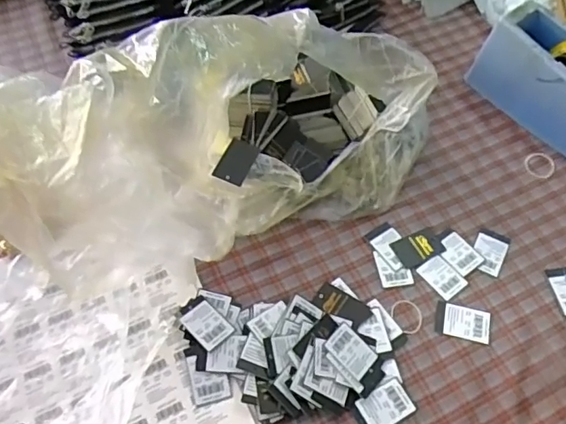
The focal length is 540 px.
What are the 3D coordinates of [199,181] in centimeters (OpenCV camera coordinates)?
(-8.0, -2.9, 51.2)

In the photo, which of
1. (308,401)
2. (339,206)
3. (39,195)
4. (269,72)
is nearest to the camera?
(39,195)

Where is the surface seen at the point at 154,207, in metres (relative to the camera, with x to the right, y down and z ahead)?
(-0.098, -0.003, 0.407)

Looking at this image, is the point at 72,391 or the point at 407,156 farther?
the point at 407,156

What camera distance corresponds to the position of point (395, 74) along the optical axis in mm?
523

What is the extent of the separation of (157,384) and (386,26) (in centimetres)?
53.5

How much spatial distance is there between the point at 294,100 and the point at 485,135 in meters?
0.23

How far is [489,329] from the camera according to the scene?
1.595ft

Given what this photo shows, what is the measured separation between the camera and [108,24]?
636mm

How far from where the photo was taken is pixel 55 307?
19.00 inches

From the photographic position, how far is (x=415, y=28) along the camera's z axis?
720 millimetres

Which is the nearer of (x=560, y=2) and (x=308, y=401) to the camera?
(x=308, y=401)

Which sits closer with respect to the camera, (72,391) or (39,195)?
(39,195)

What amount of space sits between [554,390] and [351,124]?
1.062 feet

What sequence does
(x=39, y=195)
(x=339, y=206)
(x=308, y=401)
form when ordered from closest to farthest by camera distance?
(x=39, y=195)
(x=308, y=401)
(x=339, y=206)

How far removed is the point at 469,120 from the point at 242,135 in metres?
0.27

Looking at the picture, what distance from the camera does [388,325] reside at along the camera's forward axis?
48.4cm

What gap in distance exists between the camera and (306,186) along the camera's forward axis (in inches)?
20.48

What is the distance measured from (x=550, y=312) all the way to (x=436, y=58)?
13.78 inches

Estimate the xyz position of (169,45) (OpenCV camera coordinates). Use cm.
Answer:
(-9.9, -14.5, 46.5)

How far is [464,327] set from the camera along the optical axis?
1.598 feet

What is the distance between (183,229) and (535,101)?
1.371 feet

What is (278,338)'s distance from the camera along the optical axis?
45.6cm
